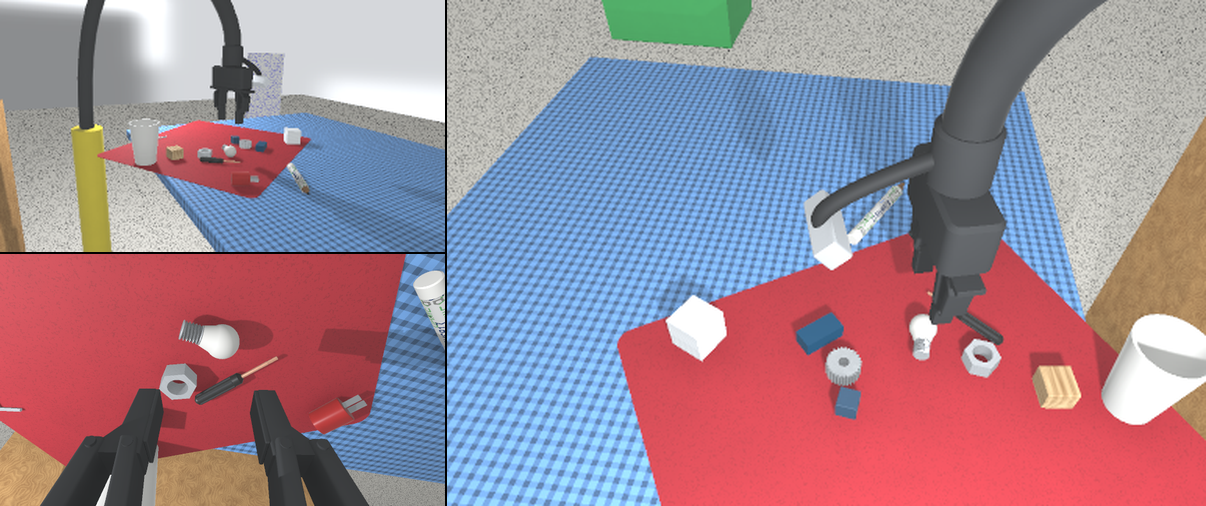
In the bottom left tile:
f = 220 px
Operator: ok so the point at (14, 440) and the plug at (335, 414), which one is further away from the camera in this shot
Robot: That would be the point at (14, 440).
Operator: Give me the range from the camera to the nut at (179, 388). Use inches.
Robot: Somewhere near 9.0 in.
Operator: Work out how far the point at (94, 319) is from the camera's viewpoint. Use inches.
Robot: 7.1 in or so.
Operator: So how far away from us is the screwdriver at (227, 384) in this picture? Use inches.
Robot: 8.8 in, roughly.
